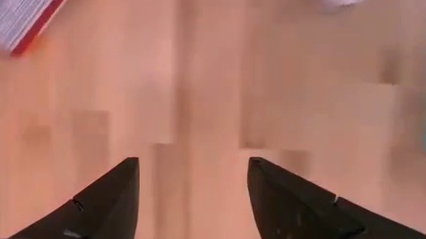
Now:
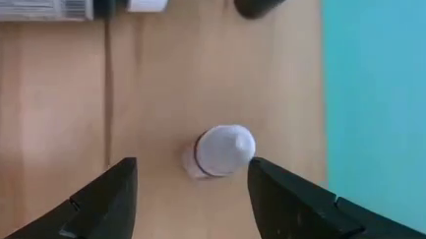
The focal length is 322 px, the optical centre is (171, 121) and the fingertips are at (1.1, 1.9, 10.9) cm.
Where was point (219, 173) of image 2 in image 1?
[351, 1]
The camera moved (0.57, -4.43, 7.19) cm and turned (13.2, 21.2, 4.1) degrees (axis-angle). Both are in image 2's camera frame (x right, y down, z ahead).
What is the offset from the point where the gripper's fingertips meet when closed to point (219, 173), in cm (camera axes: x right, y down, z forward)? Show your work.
Match in image 1: (351, 1)
Lens distortion: small
Corrected for the turn = (351, 1) rotated by (-13.2, -21.2, -4.1) degrees = (206, 83)
Shift in y = 83 - 173 = -90 px
Pixels from centre = 83 - 121 = -38 px
Depth = (focal length * move down - pixels from centre * move ahead) / shift = (322 * (-4.43) - (-38) * 7.19) / (-90) = (-1426.46 - (-273.22)) / (-90) = -1153.24 / (-90) = 12.8 cm
Right of the camera = (x - centre x) * depth / focal length = (219 - 171) * 12.8 / 322 = 1.9 cm
Down from the camera = (y - centre y) * depth / focal length = (173 - 121) * 12.8 / 322 = 2.1 cm
From the fingertips = (right, down, depth) - fingertips = (1.9, 2.1, 12.8) - (1.1, 1.9, 10.9) = (0.8, 0.2, 1.9) cm
Would the fingertips close on that exact spot? no
